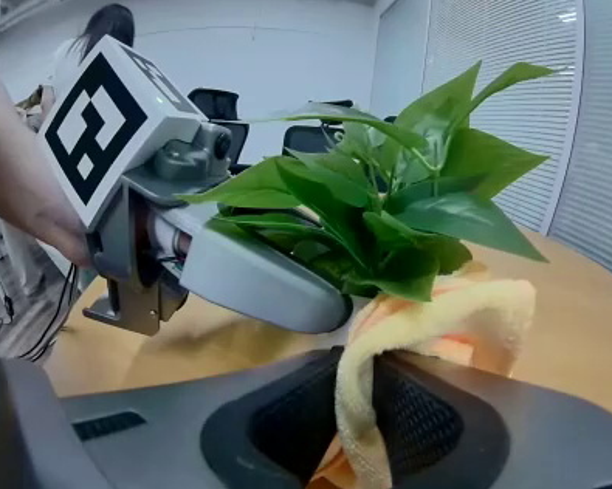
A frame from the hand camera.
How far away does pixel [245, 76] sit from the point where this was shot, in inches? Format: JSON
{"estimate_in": 89.1}
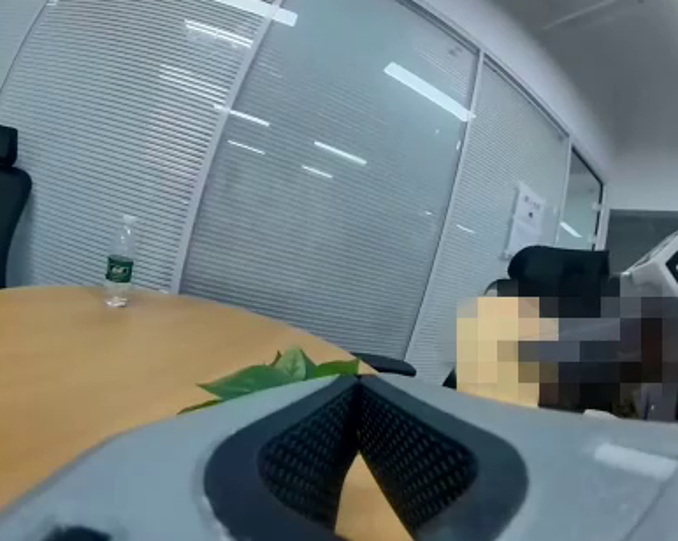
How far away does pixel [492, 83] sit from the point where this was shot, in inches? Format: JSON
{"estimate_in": 49.1}
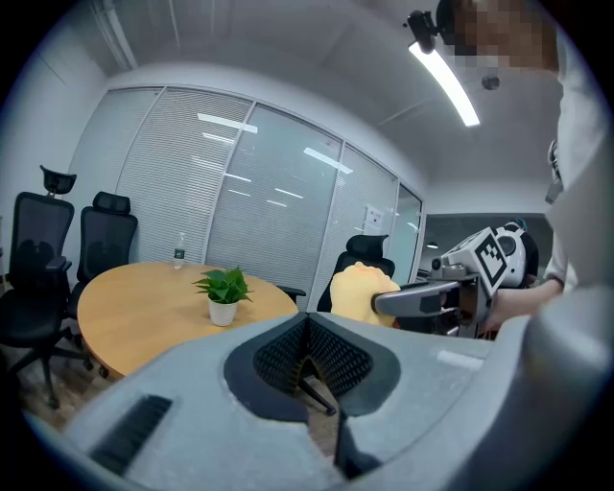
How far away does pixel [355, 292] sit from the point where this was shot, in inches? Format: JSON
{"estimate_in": 6.9}
